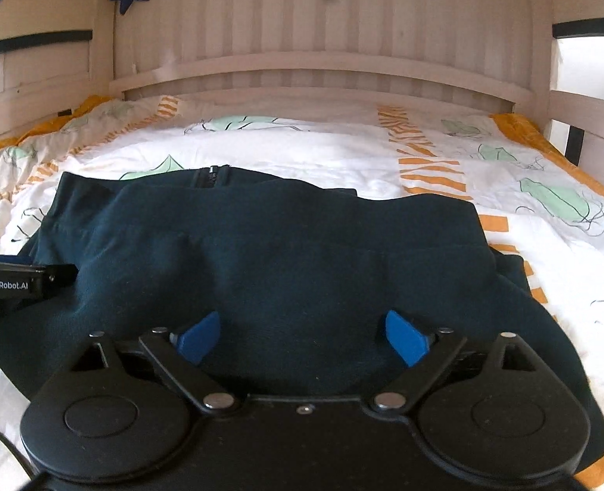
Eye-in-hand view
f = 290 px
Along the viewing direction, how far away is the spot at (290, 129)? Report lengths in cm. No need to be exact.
around 60cm
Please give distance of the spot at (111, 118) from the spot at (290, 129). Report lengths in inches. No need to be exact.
around 29in
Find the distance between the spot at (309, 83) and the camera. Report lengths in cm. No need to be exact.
around 97cm
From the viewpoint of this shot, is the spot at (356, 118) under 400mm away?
no
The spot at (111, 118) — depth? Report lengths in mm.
around 822mm
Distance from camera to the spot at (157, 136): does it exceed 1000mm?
no
